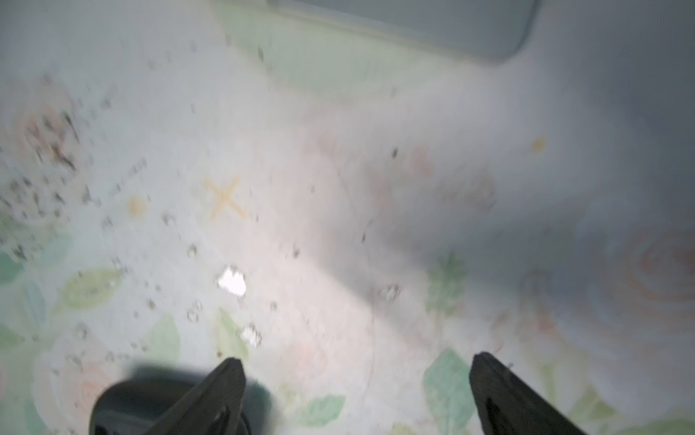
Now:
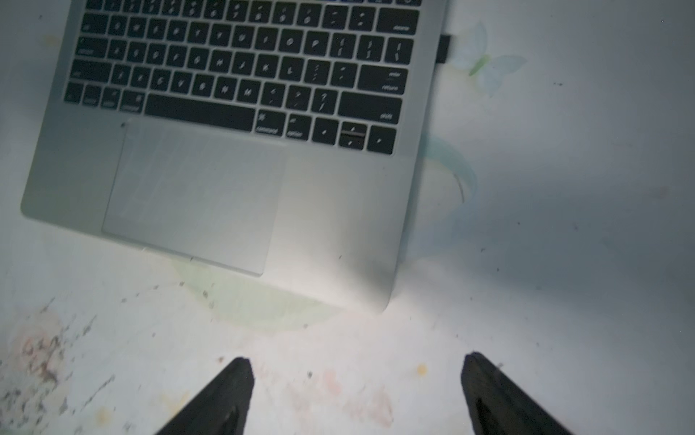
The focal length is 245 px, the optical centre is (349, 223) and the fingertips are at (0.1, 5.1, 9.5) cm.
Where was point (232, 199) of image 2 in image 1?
out of view
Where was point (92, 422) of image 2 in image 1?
[123, 213]
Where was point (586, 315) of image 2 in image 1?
out of view
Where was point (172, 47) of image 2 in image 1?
out of view
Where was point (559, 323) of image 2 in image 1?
out of view
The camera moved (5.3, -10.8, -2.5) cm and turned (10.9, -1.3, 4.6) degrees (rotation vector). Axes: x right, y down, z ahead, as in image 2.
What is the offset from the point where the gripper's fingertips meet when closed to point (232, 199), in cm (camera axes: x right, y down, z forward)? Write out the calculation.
Match in image 1: out of view, so can't triangulate
Estimated depth ≈ 18.0 cm
Right of the camera = (x - centre x) × depth / focal length = (232 - 349) × 18.0 / 245 = -8.6 cm
Down from the camera = (y - centre y) × depth / focal length = (199 - 223) × 18.0 / 245 = -1.8 cm
Offset = (right, down, depth) - fingertips = (-8.6, -1.8, 18.0) - (0.1, 5.1, 9.5) = (-8.7, -6.9, 8.5) cm
Between the fingers? no
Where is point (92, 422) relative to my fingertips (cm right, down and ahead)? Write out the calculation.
Match in image 1: (123, 213)
Lens distortion: small, but non-square pixels can throw off triangulation
Estimated depth ≈ 19.0 cm
Right of the camera ≈ -20.1 cm
Down from the camera ≈ 14.4 cm
Offset = (right, down, depth) - fingertips = (-20.1, 14.4, 19.0) - (0.1, 5.1, 9.5) = (-20.2, 9.3, 9.5) cm
Between the fingers? no
